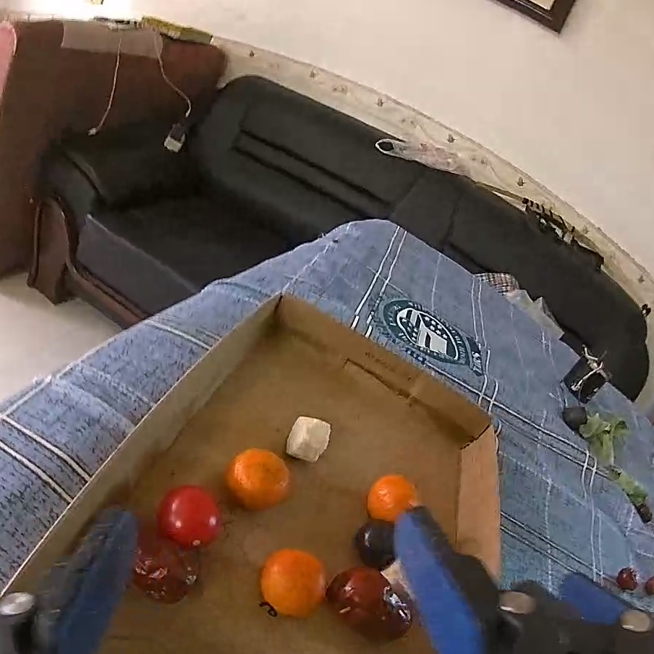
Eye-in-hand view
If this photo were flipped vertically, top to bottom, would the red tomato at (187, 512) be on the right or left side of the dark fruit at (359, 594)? left
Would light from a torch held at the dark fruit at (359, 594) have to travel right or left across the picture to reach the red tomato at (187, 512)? left
